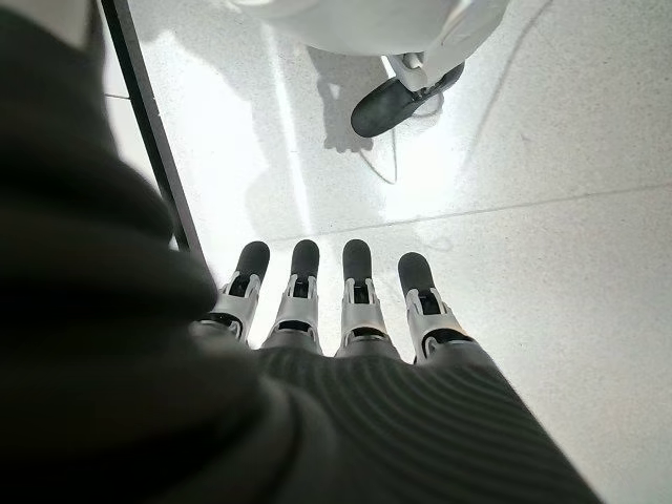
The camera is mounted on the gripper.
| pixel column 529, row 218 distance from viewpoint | 20 inches. |
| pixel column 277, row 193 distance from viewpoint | 23 inches. |
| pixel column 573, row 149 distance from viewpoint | 18 inches. |
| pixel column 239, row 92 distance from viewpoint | 22 inches. |
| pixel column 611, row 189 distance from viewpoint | 18 inches. |
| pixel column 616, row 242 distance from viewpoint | 19 inches. |
